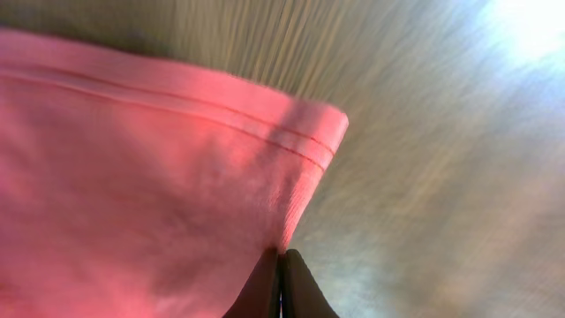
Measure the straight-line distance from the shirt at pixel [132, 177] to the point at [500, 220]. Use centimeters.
approx 16.3 centimeters
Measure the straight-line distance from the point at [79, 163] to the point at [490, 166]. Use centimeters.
approx 17.5 centimeters
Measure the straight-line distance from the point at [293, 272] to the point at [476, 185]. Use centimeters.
approx 9.2 centimeters
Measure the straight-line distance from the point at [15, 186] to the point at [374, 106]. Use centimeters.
approx 16.3 centimeters
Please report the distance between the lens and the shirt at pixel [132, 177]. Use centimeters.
It's 12.8 centimeters away.
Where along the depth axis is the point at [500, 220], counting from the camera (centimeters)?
About 12.4 centimeters from the camera.
